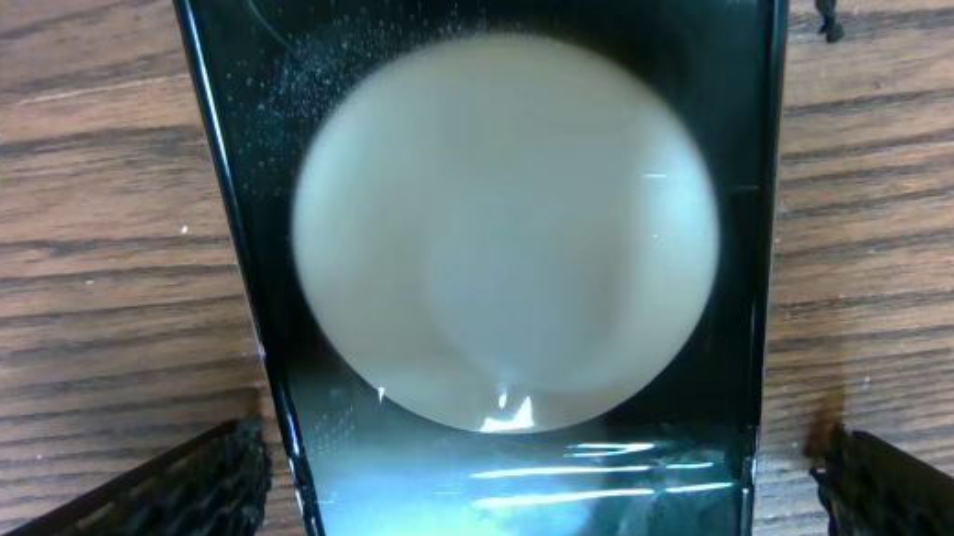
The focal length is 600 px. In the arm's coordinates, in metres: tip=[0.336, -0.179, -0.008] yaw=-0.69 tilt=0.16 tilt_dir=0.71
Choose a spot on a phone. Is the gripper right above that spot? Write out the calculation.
Phone: at (494, 509)
Where the gripper would land: (544, 454)
Gap right in the picture ≈ -0.008 m
Gap up in the picture ≈ -0.009 m
Picture right, in the arm's axes = (cos(yaw), sin(yaw)) = (cos(-0.69), sin(-0.69)) = (0.771, -0.637)
Picture up, in the arm's axes = (-sin(yaw), cos(yaw)) = (0.637, 0.771)
Move = gap right × picture right + gap up × picture up = -0.008 × (0.771, -0.637) + (-0.009) × (0.637, 0.771) = (-0.012, -0.002) m
Target = tip + move = (0.336, -0.179) + (-0.012, -0.002) = (0.324, -0.181) m
Length of the move = √((-0.012)² + (-0.002)²) = 0.012 m
Lined up (within 0.02 m)? 0.012 < 0.02, so yes
